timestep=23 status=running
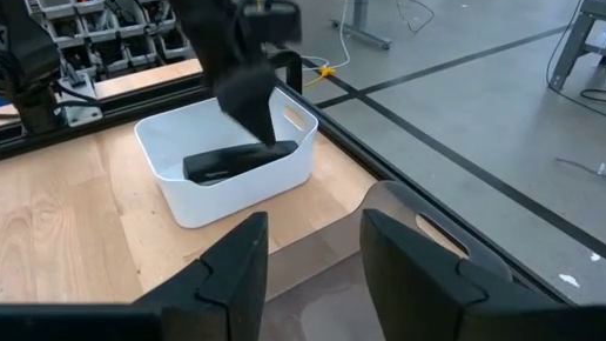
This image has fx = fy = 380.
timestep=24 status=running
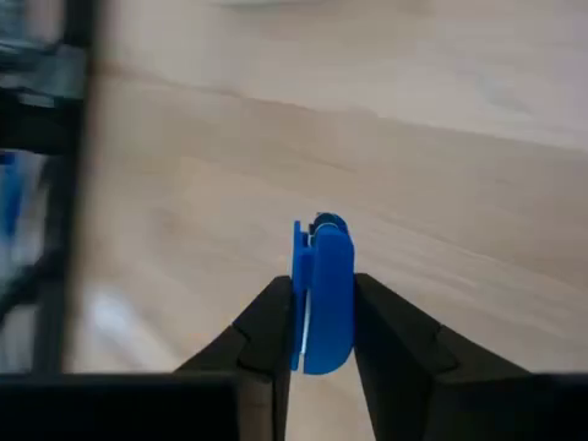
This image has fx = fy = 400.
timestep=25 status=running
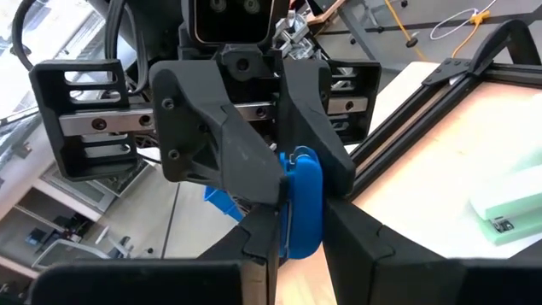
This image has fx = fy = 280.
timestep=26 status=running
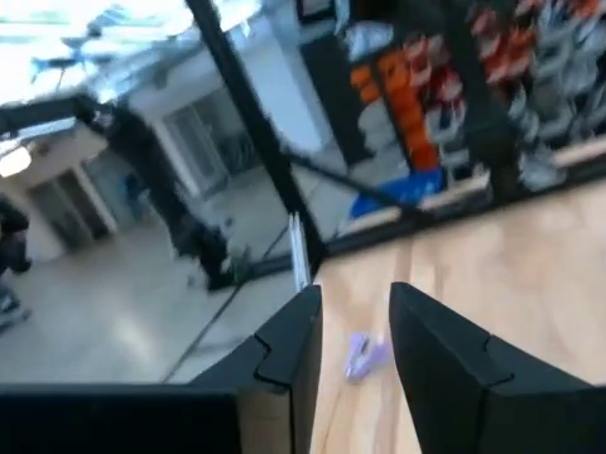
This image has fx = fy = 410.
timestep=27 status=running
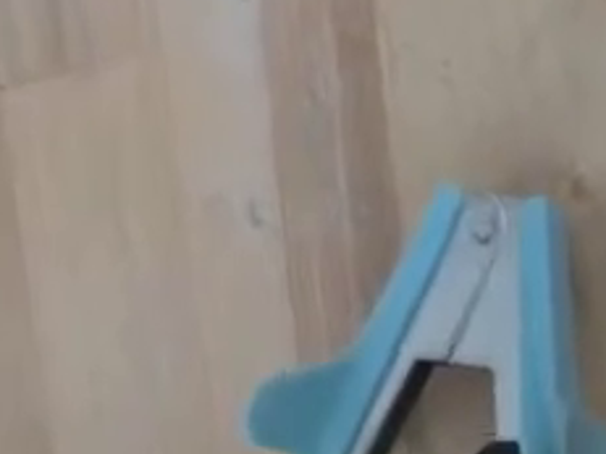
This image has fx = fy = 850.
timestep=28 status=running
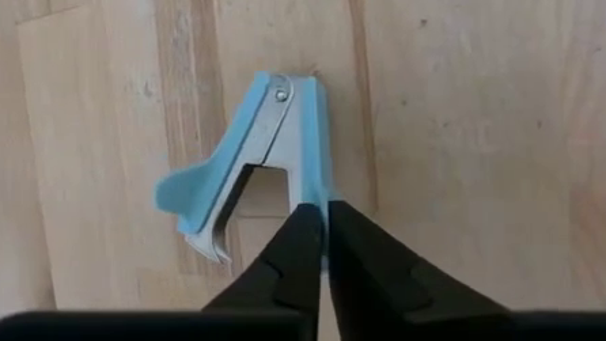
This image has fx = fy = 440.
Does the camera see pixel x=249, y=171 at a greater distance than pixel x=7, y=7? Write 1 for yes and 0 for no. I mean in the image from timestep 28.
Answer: 0
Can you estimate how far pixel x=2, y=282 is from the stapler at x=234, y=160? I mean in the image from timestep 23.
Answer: 0.27 meters
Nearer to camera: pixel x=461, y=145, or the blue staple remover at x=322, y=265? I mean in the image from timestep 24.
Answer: The blue staple remover at x=322, y=265
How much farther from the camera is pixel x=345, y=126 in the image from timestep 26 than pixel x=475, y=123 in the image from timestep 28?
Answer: 3.58 meters
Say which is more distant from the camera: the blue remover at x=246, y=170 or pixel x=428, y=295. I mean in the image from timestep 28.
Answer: The blue remover at x=246, y=170
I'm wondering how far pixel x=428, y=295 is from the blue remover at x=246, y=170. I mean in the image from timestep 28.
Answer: 0.07 meters
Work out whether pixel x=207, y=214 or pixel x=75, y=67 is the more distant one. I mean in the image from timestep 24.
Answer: Pixel x=75, y=67
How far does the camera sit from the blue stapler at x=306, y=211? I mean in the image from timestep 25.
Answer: 0.09 meters
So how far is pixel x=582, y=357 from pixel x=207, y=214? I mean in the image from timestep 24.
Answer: 0.22 meters
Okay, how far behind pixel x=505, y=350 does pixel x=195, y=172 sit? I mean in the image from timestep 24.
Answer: 0.12 meters
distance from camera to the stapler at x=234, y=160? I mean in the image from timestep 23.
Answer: 0.43 meters
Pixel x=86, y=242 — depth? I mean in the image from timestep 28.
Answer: 0.17 meters
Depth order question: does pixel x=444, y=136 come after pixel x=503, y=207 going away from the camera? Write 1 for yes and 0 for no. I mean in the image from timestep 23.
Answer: 1
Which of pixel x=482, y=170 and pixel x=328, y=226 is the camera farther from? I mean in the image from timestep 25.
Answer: Pixel x=482, y=170
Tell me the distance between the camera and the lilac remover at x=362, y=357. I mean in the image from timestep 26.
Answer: 0.46 meters
